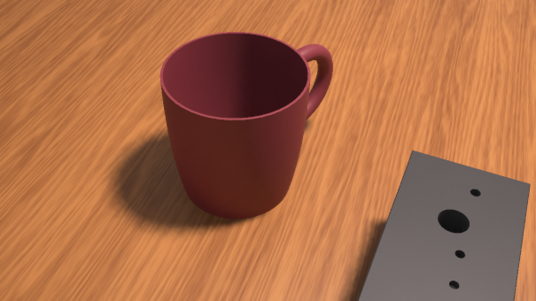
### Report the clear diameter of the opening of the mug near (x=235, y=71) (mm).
~78 millimetres

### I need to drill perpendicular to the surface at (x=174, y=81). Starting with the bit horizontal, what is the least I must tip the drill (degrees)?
~1 degree

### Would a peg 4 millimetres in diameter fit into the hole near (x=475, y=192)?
Yep

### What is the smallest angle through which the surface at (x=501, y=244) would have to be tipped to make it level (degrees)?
~0 degrees

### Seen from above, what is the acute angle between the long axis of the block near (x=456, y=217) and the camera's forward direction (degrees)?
~22 degrees

